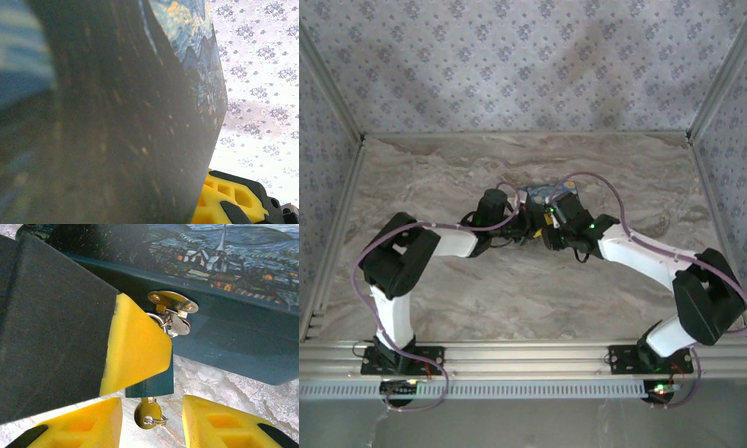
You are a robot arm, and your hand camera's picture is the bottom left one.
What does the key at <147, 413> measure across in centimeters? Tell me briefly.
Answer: I'd put it at 1.5 centimetres.
